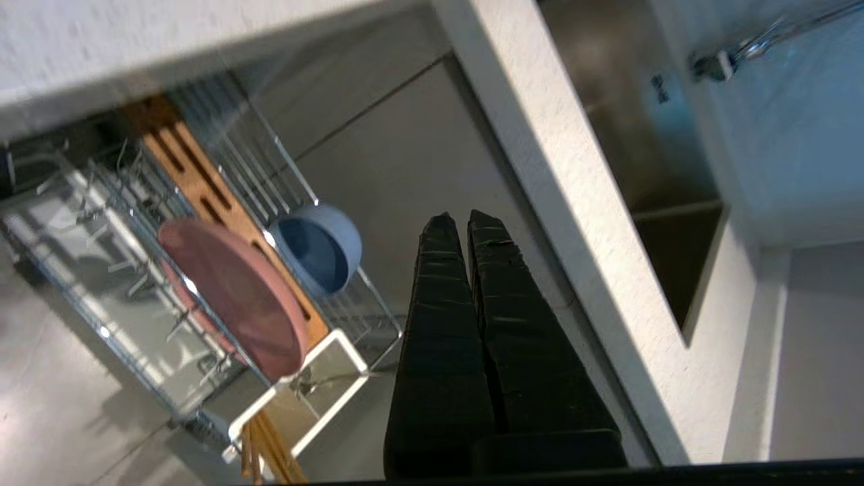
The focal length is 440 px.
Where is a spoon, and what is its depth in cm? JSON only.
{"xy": [306, 385], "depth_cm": 46.5}
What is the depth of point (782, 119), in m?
0.692
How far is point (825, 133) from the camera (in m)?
0.668
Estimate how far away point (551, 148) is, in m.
0.406
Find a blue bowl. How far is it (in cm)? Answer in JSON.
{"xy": [320, 247], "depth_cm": 50.7}
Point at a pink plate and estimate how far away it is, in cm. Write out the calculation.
Pixel: (235, 293)
Edge pixels: (187, 219), (302, 362)
Size in the image = √((302 - 187)² + (362 - 219)²) = 184 px
Real size ≈ 17.5 cm
Depth = focal length × real size / size in the image = 440 × 17.5 / 184 = 41.8 cm
